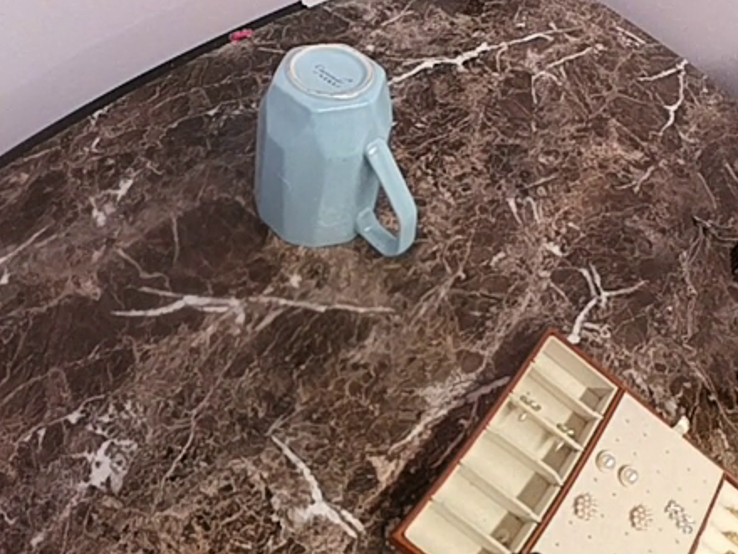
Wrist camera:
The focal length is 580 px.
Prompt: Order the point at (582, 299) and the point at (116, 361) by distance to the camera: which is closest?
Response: the point at (116, 361)

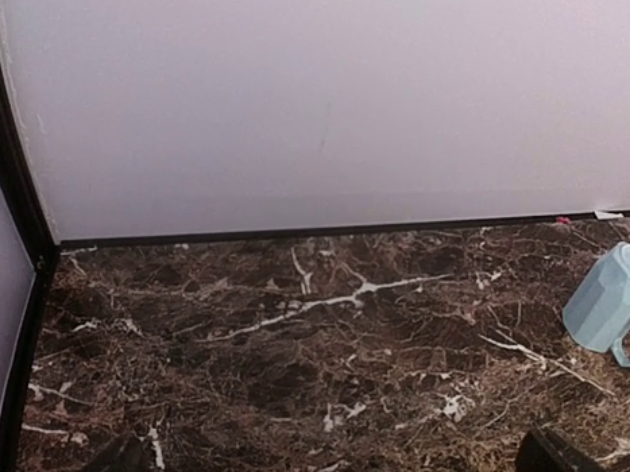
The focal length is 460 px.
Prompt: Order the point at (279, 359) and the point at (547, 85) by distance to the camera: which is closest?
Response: the point at (279, 359)

